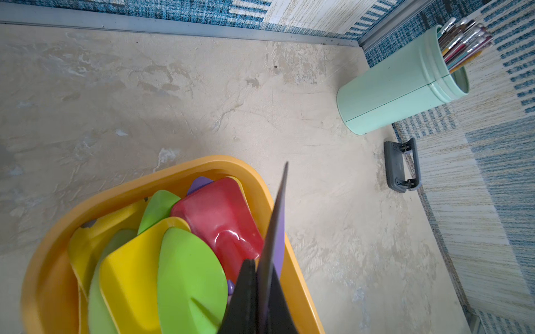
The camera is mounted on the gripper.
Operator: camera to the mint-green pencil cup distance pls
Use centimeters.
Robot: 27.4 centimetres
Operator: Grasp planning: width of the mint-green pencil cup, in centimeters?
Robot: 9.6 centimetres
